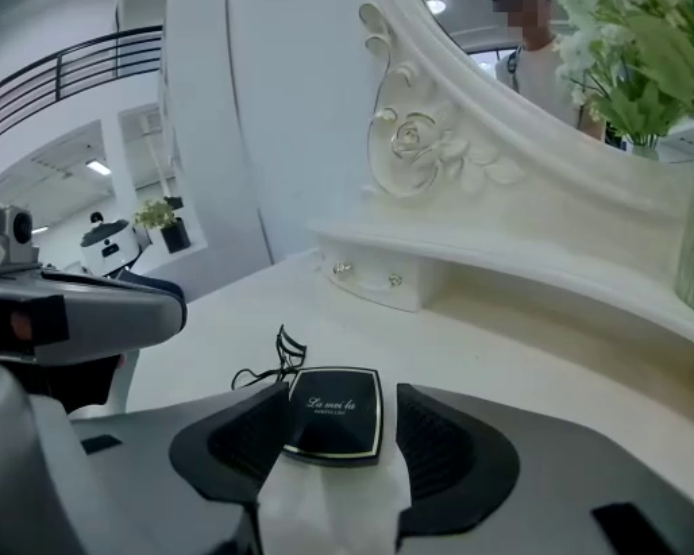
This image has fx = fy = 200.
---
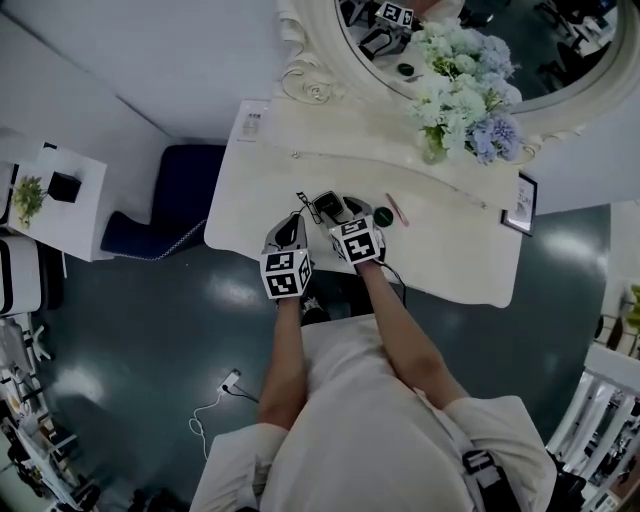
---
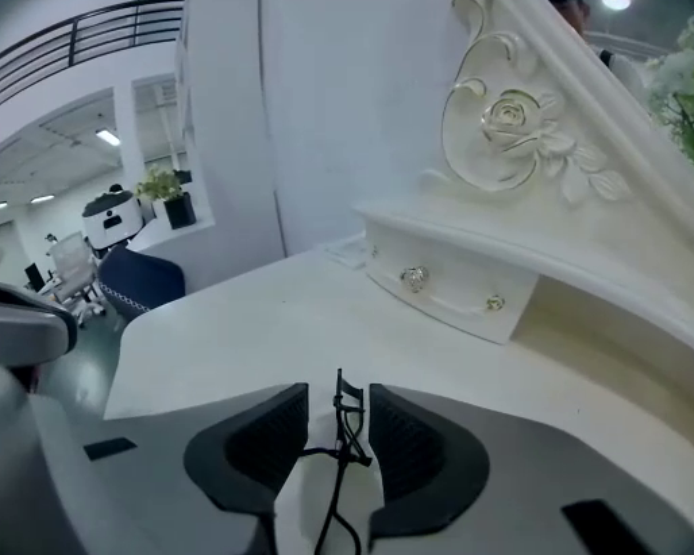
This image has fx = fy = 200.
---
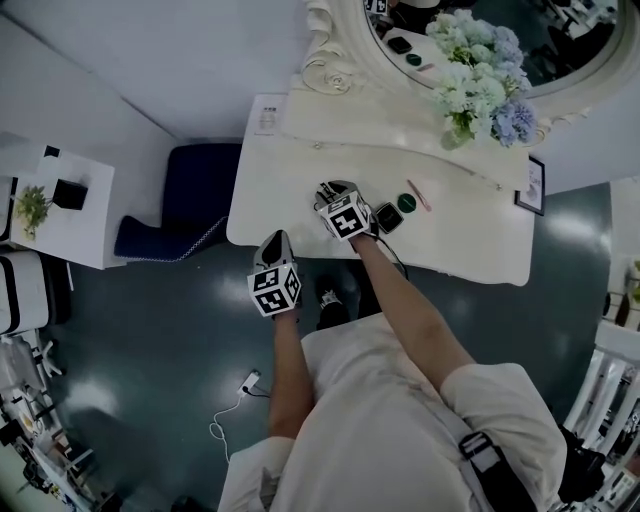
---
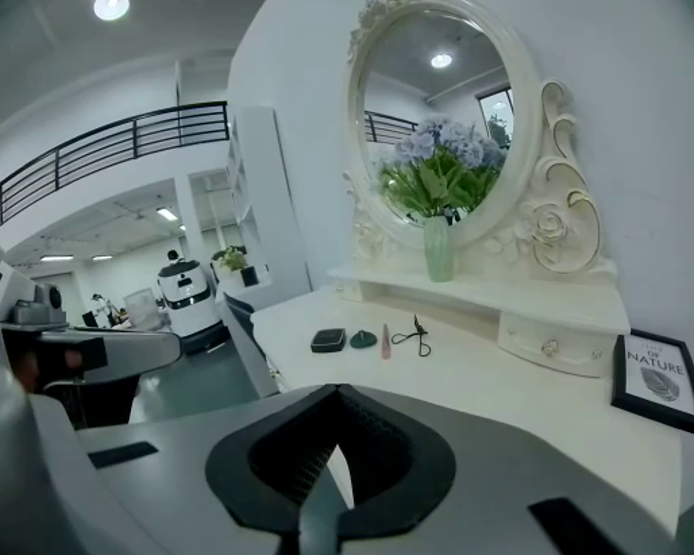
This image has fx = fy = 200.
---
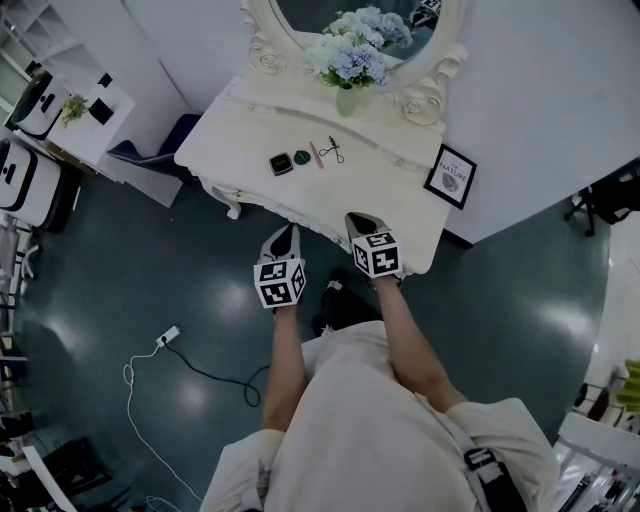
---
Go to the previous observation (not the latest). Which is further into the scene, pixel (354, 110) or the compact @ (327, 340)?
Pixel (354, 110)
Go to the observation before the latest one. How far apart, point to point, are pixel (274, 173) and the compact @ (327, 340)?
118.8 centimeters
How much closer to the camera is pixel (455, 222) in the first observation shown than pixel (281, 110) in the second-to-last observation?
78.5 centimeters
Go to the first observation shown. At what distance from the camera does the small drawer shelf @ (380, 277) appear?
22.6 centimeters
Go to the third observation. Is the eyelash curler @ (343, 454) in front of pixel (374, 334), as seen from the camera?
Yes
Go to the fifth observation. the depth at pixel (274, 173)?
118.4 centimeters
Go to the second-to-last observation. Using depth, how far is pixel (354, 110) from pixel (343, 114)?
3.8 centimeters
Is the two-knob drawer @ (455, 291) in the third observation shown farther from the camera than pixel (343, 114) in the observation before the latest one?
No
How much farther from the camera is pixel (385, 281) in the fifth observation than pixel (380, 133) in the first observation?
22.3 centimeters
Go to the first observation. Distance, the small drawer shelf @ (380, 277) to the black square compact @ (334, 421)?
15.3 centimeters
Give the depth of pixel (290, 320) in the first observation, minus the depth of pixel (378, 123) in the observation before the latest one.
-30.1 centimeters
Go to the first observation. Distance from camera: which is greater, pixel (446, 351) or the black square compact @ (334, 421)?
Pixel (446, 351)
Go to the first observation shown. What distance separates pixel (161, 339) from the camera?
9.0 centimeters
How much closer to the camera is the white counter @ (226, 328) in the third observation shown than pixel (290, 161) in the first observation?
34.3 centimeters
